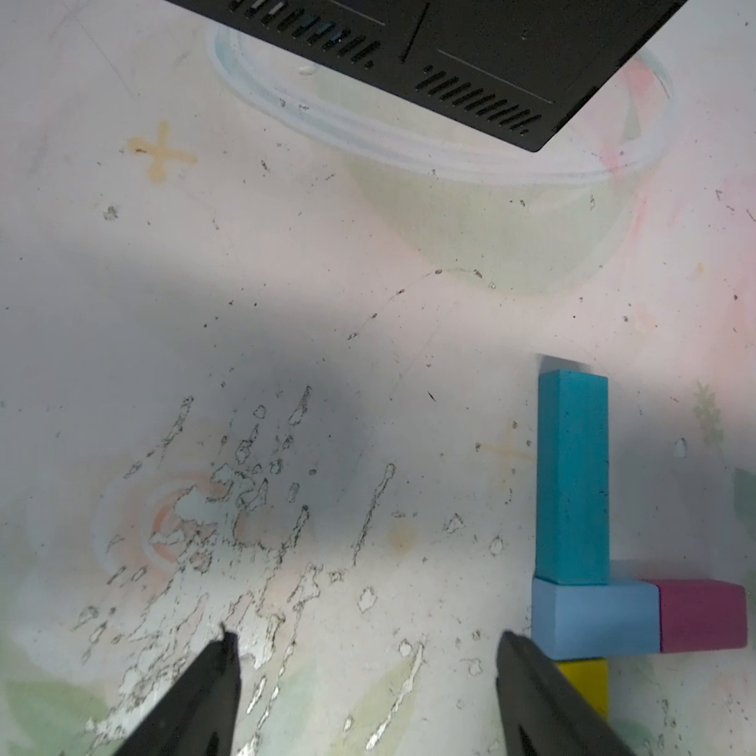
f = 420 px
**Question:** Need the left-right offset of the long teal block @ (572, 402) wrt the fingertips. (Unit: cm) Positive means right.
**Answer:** 9.1

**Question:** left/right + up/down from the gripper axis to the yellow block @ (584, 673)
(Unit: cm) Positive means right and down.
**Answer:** [9.0, 9.1]

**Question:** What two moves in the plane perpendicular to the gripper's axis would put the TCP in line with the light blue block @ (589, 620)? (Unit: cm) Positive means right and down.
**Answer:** [9.3, 7.3]

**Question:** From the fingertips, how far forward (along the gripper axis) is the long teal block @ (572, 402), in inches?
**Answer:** 4.2

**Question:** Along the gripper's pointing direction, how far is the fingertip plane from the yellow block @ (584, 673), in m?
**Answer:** 0.048

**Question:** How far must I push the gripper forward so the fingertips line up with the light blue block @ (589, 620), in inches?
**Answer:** 2.3

